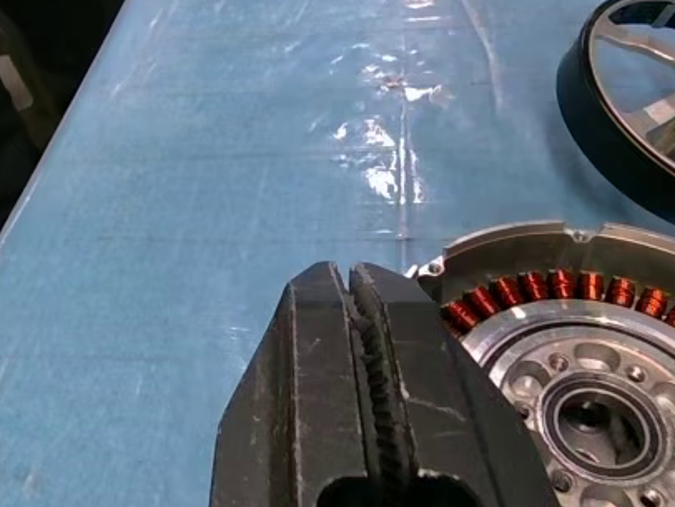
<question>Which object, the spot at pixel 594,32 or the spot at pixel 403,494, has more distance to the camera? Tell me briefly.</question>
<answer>The spot at pixel 594,32.</answer>
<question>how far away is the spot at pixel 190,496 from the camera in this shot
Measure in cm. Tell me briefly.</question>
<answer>15.1 centimeters or so.</answer>
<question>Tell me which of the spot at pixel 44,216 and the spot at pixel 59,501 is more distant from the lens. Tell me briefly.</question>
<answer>I think the spot at pixel 44,216.</answer>
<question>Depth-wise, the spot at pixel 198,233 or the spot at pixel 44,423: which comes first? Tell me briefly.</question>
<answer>the spot at pixel 44,423</answer>
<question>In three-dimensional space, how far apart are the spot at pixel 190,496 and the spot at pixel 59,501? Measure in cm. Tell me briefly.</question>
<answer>Around 3.2 centimeters, point to point.</answer>
